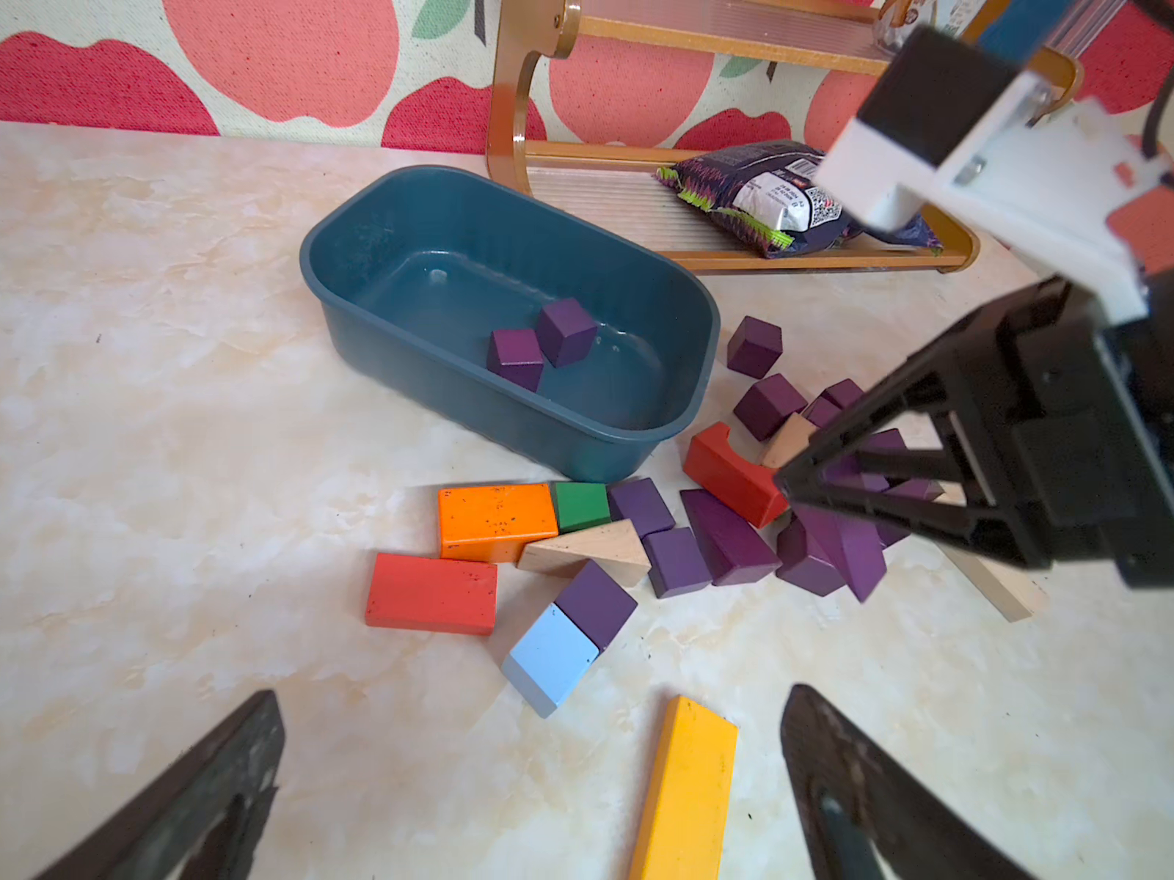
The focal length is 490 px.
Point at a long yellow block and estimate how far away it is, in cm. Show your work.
Pixel: (687, 786)
Opposite edges: (649, 786), (729, 801)
Span in the image = √((729 − 649)² + (801 − 786)²) = 81 px
Physical span ≈ 3.4 cm
Depth = focal length × physical span ÷ span in the image = 490 × 3.4 ÷ 81 = 20.6 cm
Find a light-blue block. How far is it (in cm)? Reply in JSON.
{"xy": [551, 661], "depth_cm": 21.3}
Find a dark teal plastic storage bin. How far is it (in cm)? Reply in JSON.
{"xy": [478, 416], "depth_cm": 28.7}
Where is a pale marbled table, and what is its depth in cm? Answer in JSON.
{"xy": [59, 383], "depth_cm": 27.7}
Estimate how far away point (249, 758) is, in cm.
8.4
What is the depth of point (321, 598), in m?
0.238
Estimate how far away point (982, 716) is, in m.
0.265
